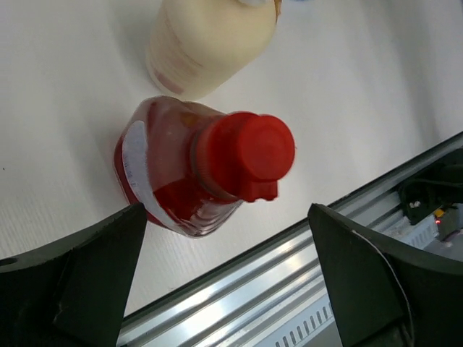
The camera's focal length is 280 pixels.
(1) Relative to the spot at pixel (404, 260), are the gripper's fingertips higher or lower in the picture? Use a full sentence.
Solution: The gripper's fingertips are higher in the picture.
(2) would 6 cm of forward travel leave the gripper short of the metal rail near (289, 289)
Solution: no
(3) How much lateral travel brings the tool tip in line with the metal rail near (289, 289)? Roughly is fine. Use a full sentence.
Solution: Taken left-right from the claw, the metal rail near (289, 289) is located 7 cm to the right.
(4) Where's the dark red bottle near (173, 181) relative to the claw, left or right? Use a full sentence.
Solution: Aligning the TCP with the dark red bottle near (173, 181) requires a shift to the left.
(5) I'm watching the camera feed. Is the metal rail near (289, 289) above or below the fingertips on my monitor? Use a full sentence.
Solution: The metal rail near (289, 289) appears below the fingertips in the photo.
